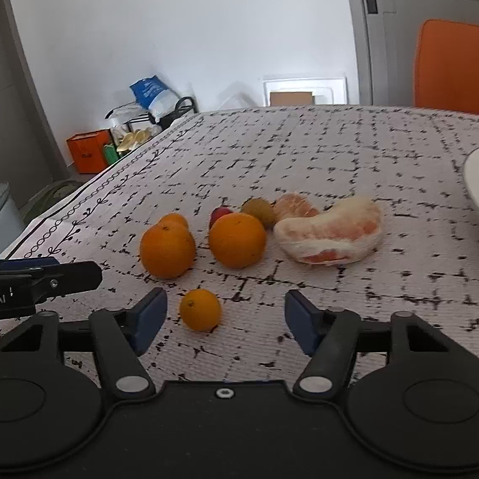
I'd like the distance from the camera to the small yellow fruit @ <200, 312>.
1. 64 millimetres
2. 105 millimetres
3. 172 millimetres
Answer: 3. 172 millimetres
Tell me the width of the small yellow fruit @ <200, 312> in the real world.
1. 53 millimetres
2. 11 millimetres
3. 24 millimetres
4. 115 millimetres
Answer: 3. 24 millimetres
